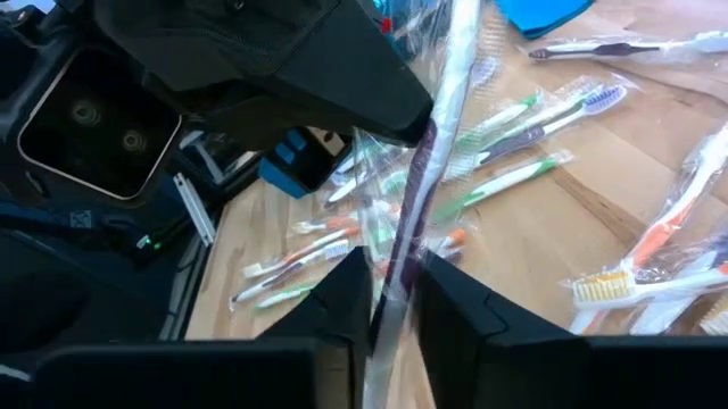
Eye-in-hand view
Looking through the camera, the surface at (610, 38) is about 34.9cm away.
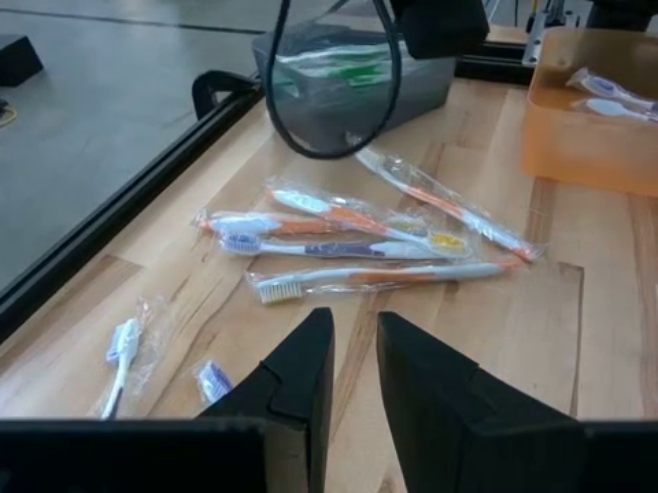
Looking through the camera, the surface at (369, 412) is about 25.4cm away.
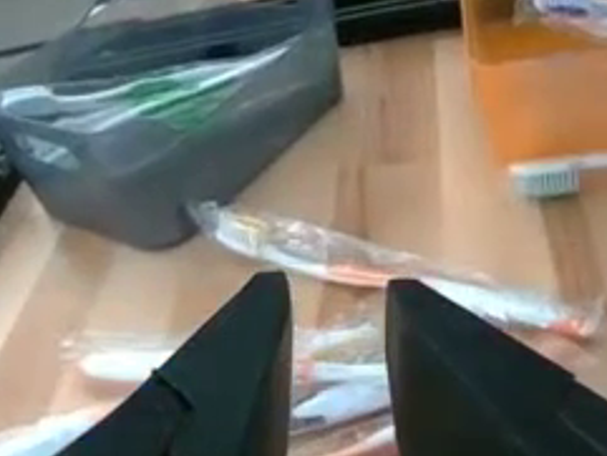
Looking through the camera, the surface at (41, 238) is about 46.9cm away.
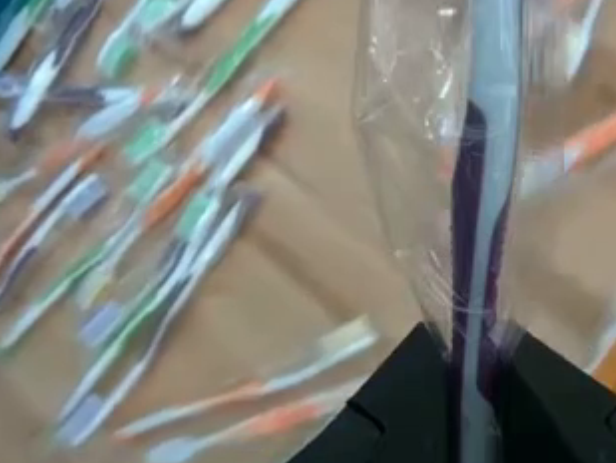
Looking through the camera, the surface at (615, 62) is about 29.2cm away.
